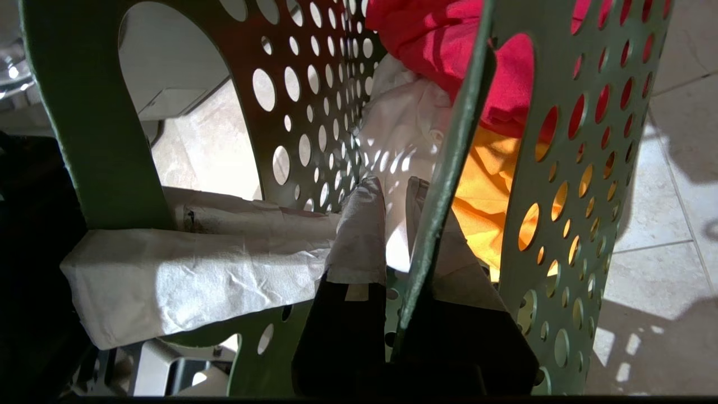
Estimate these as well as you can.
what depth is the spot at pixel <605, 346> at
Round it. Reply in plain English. Seen from the camera, the spot at pixel <605, 346> lies at a depth of 51 centimeters.
